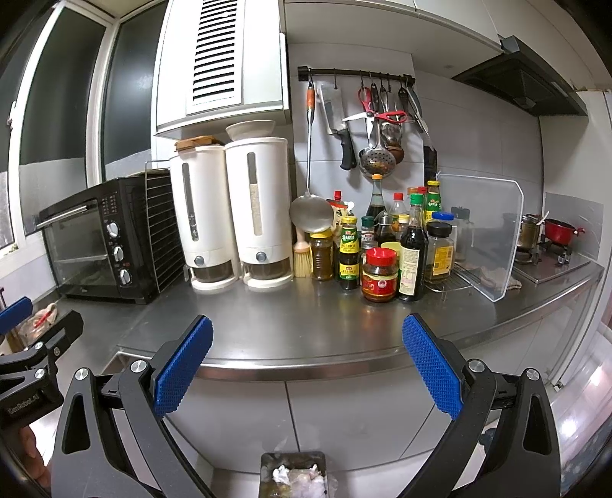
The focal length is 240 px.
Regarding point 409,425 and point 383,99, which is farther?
point 383,99

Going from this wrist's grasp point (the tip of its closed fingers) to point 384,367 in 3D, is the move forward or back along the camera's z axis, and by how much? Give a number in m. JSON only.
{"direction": "forward", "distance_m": 0.224}

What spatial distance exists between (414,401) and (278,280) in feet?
1.586

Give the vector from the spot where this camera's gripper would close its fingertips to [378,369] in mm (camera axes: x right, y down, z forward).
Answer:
(124, 163, 224)

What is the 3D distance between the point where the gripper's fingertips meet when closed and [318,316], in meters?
0.379

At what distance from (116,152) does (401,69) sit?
126.7 centimetres

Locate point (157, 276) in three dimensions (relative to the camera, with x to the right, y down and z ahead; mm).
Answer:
(-437, 70, 597)

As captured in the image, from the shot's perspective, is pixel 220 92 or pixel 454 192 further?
pixel 454 192

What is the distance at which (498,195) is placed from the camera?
428 millimetres

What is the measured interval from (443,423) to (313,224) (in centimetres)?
76.1

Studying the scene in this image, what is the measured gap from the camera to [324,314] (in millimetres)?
499

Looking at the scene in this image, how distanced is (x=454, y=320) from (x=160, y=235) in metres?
0.798

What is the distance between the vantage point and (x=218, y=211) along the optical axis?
0.589 metres

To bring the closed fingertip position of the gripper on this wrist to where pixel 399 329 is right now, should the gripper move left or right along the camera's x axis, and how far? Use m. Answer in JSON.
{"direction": "right", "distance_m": 0.184}

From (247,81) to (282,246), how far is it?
50.0 centimetres

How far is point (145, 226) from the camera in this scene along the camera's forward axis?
534 mm

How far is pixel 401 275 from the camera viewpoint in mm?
510

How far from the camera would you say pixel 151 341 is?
0.398 meters

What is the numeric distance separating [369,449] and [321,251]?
64.9cm

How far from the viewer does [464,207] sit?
598 mm

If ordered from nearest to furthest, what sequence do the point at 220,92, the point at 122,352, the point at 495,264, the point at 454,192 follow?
the point at 122,352 → the point at 495,264 → the point at 220,92 → the point at 454,192

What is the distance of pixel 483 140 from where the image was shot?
30.83 inches

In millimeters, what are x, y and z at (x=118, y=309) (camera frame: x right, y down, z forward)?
(-538, 165, 506)

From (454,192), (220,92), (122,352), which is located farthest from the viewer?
(454,192)

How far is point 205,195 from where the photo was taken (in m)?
0.550

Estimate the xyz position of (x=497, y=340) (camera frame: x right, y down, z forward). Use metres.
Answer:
(0.427, 0.197, 0.365)

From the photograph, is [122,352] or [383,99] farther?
[383,99]
